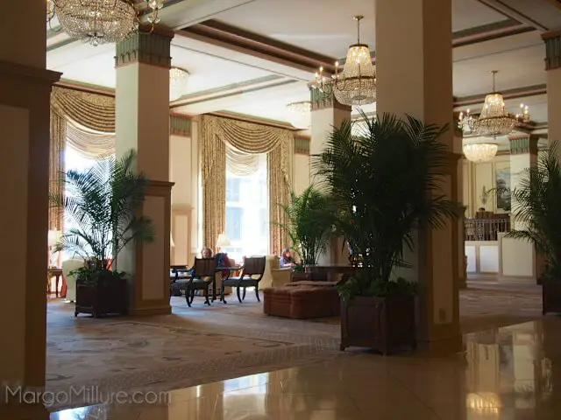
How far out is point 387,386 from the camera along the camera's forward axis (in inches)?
210

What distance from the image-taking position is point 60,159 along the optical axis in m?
15.5

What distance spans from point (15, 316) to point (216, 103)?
43.5 ft

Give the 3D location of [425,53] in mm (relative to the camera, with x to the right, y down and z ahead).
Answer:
(1599, -1724, 7402)

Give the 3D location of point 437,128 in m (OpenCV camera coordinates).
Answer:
(1.68, -0.87, 7.17)

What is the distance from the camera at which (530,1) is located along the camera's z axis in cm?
1005

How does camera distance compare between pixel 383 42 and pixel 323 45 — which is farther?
pixel 323 45

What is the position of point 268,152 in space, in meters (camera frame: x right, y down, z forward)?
(-0.37, -1.78, 20.84)

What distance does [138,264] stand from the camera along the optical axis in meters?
10.4

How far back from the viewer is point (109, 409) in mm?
4551

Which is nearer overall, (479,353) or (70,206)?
(479,353)

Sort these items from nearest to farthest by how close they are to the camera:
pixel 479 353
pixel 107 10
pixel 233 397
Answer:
1. pixel 233 397
2. pixel 479 353
3. pixel 107 10

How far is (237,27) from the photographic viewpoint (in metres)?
12.1

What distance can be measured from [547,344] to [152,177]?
20.7 feet

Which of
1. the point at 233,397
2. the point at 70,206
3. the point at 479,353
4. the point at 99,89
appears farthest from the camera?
the point at 99,89

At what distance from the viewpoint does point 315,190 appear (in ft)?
47.7

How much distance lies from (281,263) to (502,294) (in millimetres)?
5704

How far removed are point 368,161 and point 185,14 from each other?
505cm

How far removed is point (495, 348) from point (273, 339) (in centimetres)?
257

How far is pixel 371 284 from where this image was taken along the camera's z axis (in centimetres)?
712

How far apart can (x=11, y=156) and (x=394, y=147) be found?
3.85 metres

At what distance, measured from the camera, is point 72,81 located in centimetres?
1566
